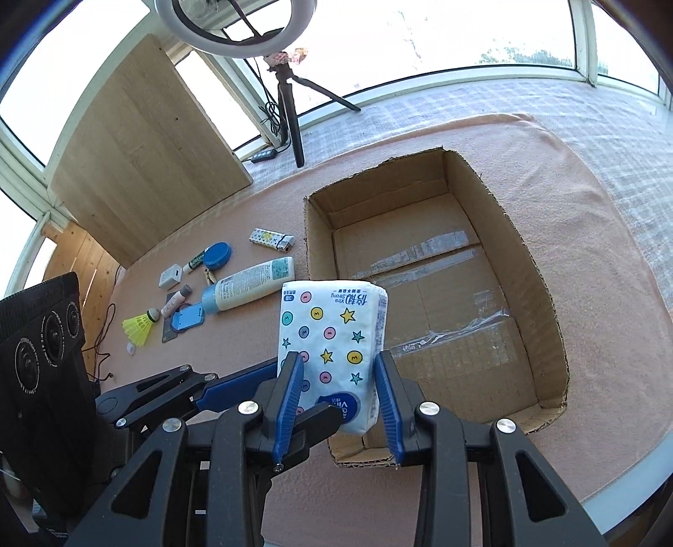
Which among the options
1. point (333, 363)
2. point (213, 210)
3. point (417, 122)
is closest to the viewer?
point (333, 363)

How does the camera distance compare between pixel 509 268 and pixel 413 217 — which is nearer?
pixel 509 268

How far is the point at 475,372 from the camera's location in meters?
0.188

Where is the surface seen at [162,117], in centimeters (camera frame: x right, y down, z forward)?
(-33.2, -33.3, 32.5)

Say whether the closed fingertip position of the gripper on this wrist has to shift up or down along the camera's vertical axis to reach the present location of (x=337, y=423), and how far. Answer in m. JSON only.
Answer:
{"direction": "down", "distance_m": 0.023}

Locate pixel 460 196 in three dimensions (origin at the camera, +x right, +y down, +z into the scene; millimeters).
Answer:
(134, -104, 247)

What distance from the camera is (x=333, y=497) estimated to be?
7.40 inches

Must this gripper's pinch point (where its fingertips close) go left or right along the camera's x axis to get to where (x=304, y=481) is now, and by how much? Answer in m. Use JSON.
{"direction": "left", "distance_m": 0.033}

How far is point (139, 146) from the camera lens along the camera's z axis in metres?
0.358

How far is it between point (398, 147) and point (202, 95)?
456 millimetres

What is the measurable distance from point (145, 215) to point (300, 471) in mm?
641

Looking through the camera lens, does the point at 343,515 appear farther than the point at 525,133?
No

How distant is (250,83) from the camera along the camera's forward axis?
37.2cm

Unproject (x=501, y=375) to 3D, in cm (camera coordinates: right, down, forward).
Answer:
(13.6, 6.8, 17.7)

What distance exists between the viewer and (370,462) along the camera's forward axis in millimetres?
142

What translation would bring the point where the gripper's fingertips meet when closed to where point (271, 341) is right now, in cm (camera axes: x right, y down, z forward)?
(-7.8, 1.9, 16.1)

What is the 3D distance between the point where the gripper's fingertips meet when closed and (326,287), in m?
0.040

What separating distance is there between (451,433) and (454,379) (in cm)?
14.7

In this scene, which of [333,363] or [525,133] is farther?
[525,133]

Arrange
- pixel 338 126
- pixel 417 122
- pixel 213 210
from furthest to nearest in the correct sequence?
pixel 213 210, pixel 338 126, pixel 417 122

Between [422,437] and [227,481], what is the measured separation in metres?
0.058

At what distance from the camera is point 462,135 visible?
12.28 inches

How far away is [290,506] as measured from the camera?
0.641 feet

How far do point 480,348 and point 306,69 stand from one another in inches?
23.72

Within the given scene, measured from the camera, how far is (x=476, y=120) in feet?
1.015

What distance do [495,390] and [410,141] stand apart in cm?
36.0

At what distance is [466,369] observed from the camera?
19.2cm
